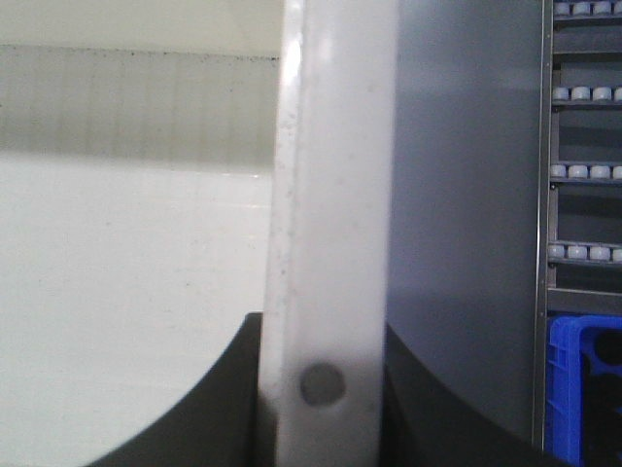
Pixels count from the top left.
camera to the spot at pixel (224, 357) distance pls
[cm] 9.2 centimeters
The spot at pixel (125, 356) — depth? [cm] 30.0 centimeters
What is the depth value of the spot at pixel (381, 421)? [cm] 7.2 centimeters
